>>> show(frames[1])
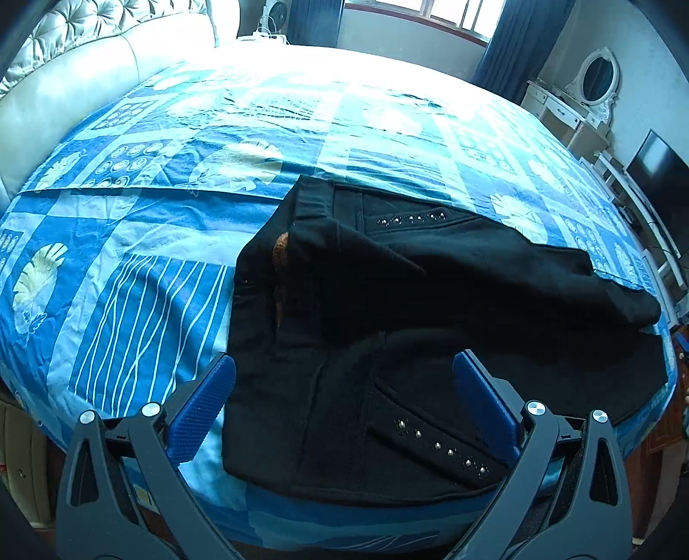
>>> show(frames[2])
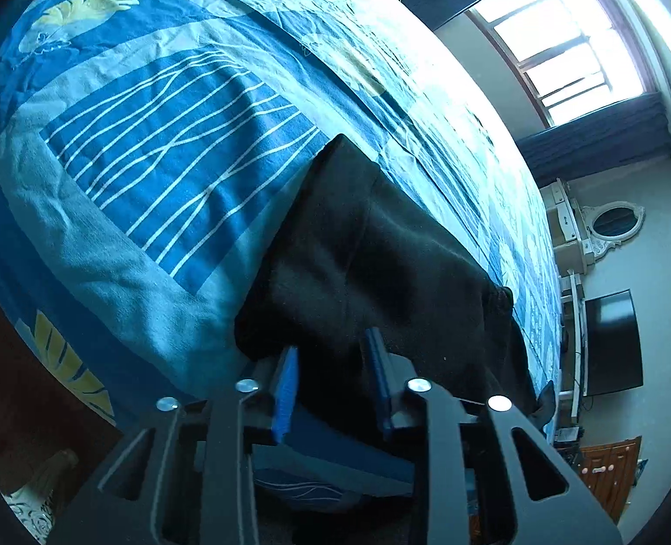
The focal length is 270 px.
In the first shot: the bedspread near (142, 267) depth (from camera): 19.3 cm
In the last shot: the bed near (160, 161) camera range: 11.0 cm
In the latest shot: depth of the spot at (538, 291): 57.6 cm
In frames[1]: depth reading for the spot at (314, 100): 46.1 cm
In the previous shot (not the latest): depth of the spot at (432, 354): 17.1 cm
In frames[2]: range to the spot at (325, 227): 13.8 cm
